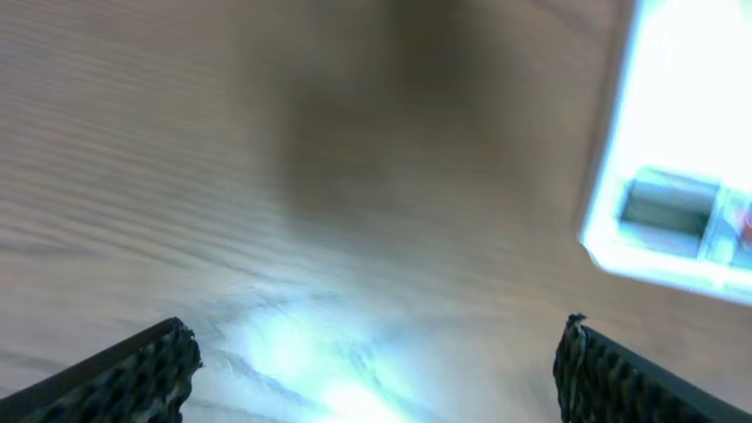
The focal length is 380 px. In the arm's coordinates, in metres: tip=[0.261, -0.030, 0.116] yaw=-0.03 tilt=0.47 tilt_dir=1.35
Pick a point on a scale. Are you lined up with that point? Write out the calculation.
Scale: at (666, 228)
Going straight down, the gripper lands at: (355, 271)
Offset right in the picture ≈ 0.175 m
Offset up in the picture ≈ 0.026 m
Picture right, in the arm's axes = (cos(yaw), sin(yaw)) = (cos(-0.03), sin(-0.03)) = (1.000, -0.030)
Picture up, in the arm's axes = (-sin(yaw), cos(yaw)) = (0.030, 1.000)
Move = offset right × picture right + offset up × picture up = 0.175 × (1.000, -0.030) + 0.026 × (0.030, 1.000) = (0.176, 0.021) m
Goal = tip + move = (0.261, -0.030) + (0.176, 0.021) = (0.437, -0.009) m
Length of the move = √(0.176² + 0.021²) = 0.177 m
Lined up (within 0.02 m)? 0.177 ≥ 0.02, so no
